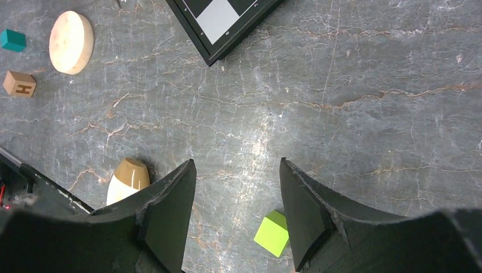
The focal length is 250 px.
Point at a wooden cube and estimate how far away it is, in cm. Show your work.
Position in the image: (19, 82)
Endpoints: (17, 95), (22, 72)
Size in pixels = √((22 - 17)² + (95 - 72)²) = 24 px
Physical size ≈ 3.9 cm
Distance from the camera = focal length × physical size / size in pixels = 250 × 3.9 / 24 = 40.6 cm
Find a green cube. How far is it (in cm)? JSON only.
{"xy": [271, 237], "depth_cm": 20.1}
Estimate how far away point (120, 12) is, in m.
0.326
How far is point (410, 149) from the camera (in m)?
0.181
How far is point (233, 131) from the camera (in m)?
0.247
